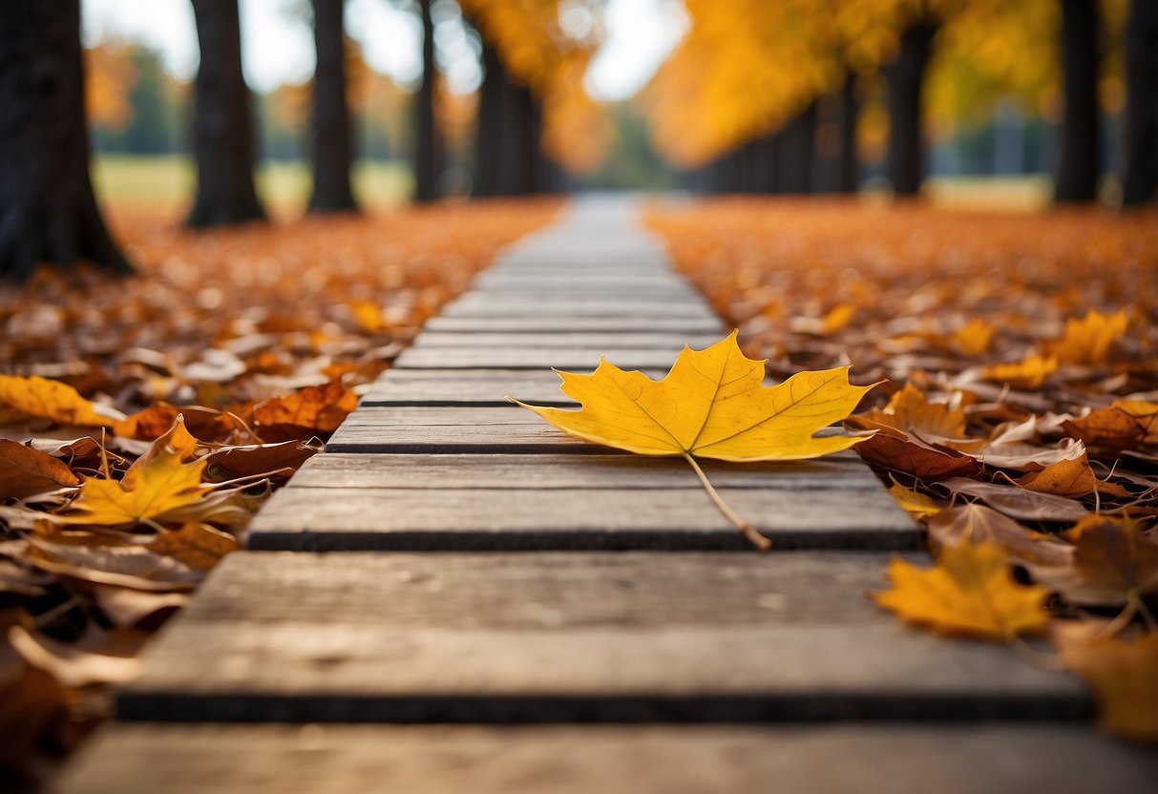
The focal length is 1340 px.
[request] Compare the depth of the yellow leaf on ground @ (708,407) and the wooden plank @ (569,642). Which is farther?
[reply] The yellow leaf on ground is farther.
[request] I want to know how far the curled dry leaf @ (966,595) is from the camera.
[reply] 60.3 centimetres, roughly.
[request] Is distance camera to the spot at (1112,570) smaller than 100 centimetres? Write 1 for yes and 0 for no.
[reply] 1
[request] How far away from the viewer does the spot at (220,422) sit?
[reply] Close to 95.6 centimetres.
